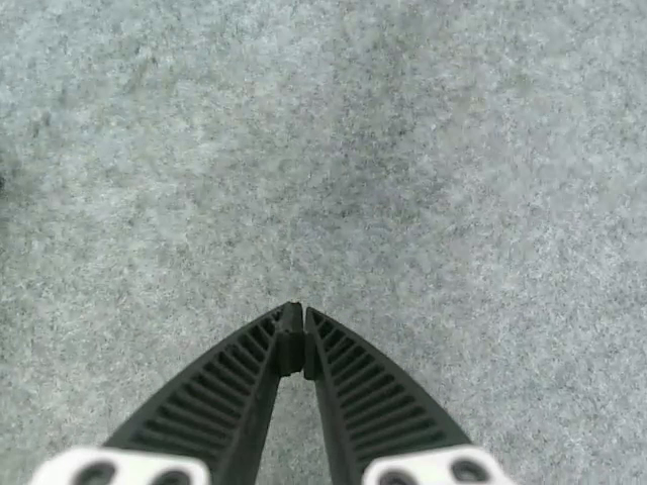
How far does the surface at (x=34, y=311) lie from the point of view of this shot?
24 cm.
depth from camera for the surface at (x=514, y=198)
25 cm.
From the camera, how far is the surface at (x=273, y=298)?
24 cm.
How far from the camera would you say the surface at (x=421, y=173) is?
25 cm.
